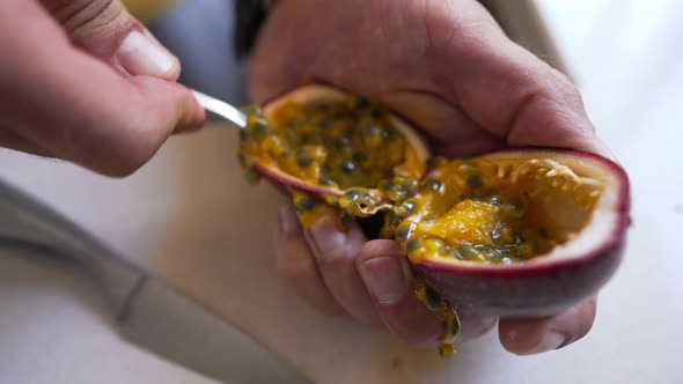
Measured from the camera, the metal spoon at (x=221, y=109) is 11.0in away.
